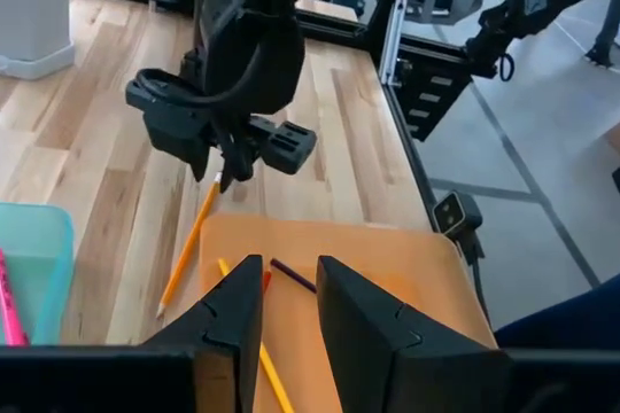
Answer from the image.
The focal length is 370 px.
> I want to know the distance between the gripper fingertips and the magenta pink pen. Reply in plain English.
The magenta pink pen sits 11.0 inches from the gripper's fingertips.
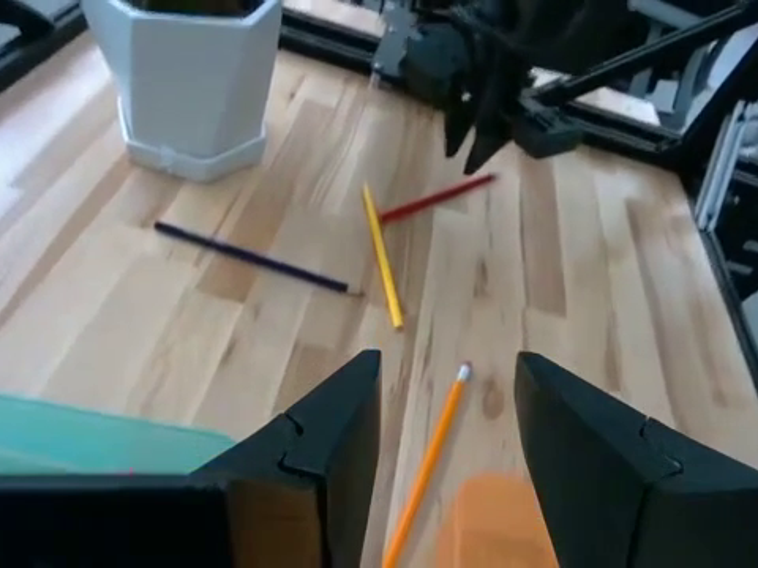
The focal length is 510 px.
> I want to know the distance between the gripper fingertips and the dark pencil near column 237, row 253. Reply in plain English.
The dark pencil near column 237, row 253 sits 13.3 inches from the gripper's fingertips.
